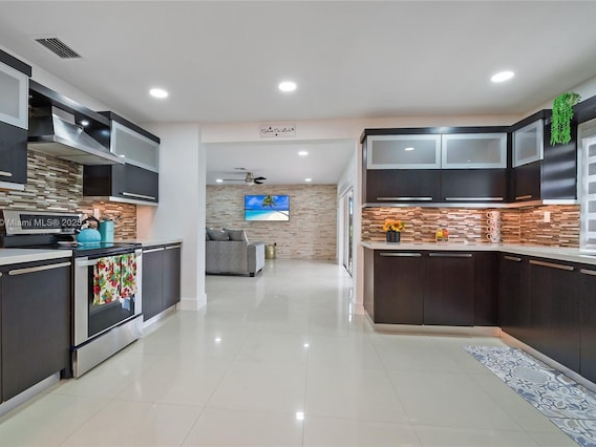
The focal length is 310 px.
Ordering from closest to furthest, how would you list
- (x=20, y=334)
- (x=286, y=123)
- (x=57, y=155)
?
(x=20, y=334) < (x=57, y=155) < (x=286, y=123)

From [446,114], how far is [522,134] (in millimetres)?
798

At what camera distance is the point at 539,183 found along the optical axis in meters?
3.01

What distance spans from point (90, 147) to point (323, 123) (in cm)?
258

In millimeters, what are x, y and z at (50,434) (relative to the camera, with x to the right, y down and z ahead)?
(-1303, 1113, 1552)

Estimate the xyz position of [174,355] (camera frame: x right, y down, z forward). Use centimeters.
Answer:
(-105, 112, 256)

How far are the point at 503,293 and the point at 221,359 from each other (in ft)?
9.07

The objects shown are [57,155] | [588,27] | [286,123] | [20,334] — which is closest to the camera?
[20,334]

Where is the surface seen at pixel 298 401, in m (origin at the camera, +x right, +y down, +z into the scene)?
(0.00, 1.13, 1.94)

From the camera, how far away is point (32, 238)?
244 centimetres

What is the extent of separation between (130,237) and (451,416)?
12.5ft

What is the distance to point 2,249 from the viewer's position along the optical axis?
2117mm

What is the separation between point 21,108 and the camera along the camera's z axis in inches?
81.4

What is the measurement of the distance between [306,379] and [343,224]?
6.44 meters

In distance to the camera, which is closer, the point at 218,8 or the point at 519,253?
the point at 218,8

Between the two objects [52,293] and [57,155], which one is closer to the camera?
[52,293]

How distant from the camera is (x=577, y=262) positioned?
2271mm

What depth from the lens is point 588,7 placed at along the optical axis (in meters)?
1.93

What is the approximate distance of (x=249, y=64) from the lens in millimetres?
2524

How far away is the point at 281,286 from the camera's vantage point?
5484mm

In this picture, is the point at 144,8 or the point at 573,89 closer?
the point at 144,8

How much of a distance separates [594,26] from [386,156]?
1820 mm

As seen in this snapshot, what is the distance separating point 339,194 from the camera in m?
9.05
